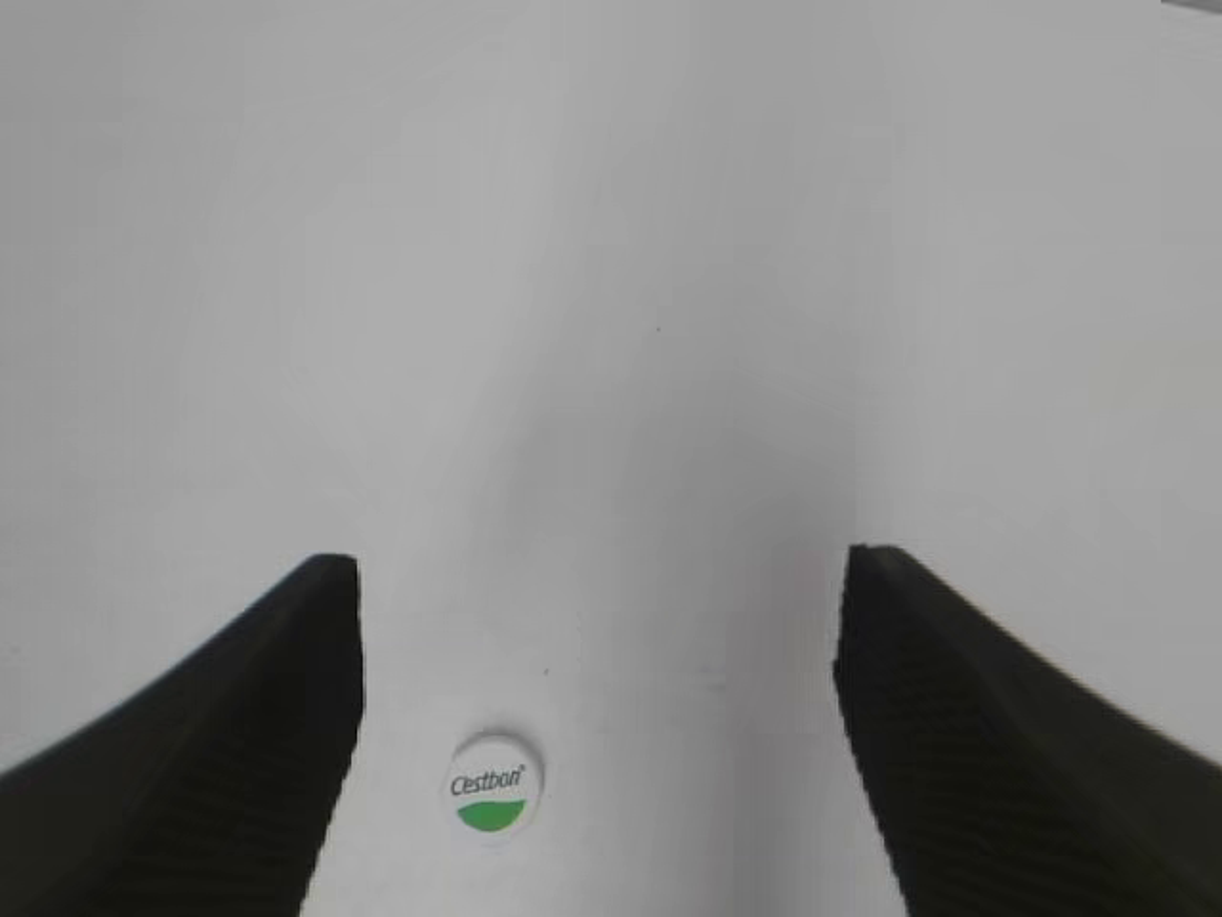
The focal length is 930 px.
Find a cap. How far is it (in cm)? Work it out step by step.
Position in the image: (493, 780)
Opposite edges: (449, 765), (540, 799)
Span in the image = sqrt((540 - 449)^2 + (799 - 765)^2) = 97 px
Real span ≈ 3.1 cm
Depth = focal length * real span / span in the image = 930 * 3.1 / 97 = 29.7 cm
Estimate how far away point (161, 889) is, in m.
0.07
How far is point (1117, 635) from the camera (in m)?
0.32
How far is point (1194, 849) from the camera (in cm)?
6.1
